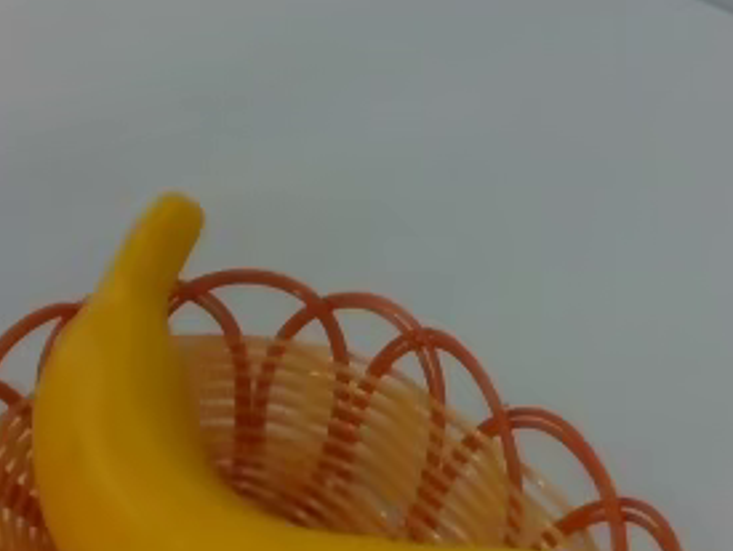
the spot at pixel (547, 131) camera distance: 53 cm
sensor-to-spot at pixel (526, 520) distance: 34 cm
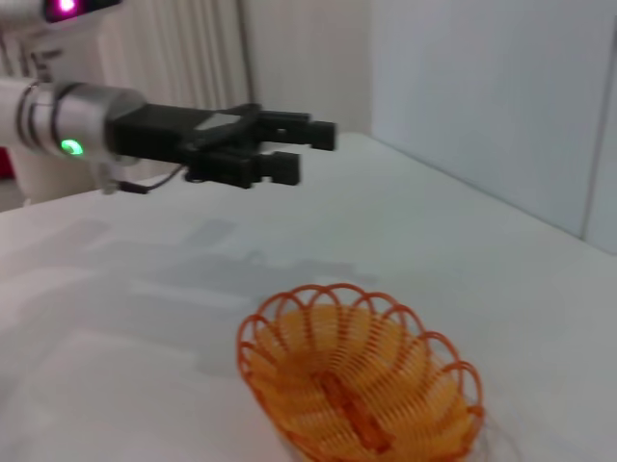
the spot at pixel (54, 316) camera distance: 52 cm
sensor-to-spot at pixel (464, 86) distance: 65 cm
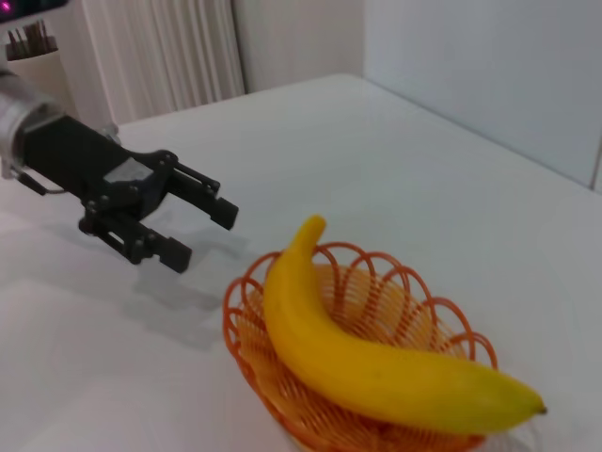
the spot at pixel (557, 117) camera distance: 52 cm
sensor-to-spot at pixel (181, 331) distance: 39 cm
